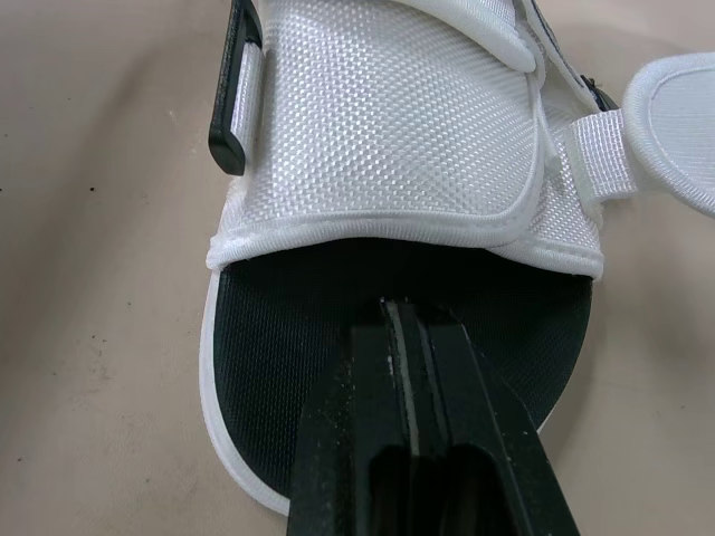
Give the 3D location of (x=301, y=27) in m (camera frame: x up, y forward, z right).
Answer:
(0.055, 0.098, -0.013)

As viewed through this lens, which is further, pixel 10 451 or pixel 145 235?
pixel 145 235

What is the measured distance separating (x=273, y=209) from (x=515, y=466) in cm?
6.2

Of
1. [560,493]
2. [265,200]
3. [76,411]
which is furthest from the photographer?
[76,411]

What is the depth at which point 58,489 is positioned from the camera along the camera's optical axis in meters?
0.11

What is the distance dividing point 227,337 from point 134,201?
81 millimetres

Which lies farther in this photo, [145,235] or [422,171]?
[145,235]

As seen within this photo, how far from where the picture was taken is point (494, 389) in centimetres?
6.5

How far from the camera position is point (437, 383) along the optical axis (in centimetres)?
6.2

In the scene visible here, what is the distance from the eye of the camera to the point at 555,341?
0.12 meters

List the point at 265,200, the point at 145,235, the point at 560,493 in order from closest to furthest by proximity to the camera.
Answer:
the point at 560,493
the point at 265,200
the point at 145,235

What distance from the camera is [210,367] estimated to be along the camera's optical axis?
9.6cm

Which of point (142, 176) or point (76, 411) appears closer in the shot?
point (76, 411)

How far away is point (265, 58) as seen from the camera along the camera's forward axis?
0.10 meters

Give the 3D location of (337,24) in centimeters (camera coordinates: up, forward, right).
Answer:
(5.5, 9.7, -0.5)

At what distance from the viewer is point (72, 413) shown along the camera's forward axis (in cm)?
11.4

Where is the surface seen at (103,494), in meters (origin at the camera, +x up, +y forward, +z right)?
(-0.056, 0.107, -0.064)

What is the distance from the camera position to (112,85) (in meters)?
0.17

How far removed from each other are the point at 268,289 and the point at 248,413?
0.03 metres

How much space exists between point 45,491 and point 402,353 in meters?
0.10

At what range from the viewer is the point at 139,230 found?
0.468 ft
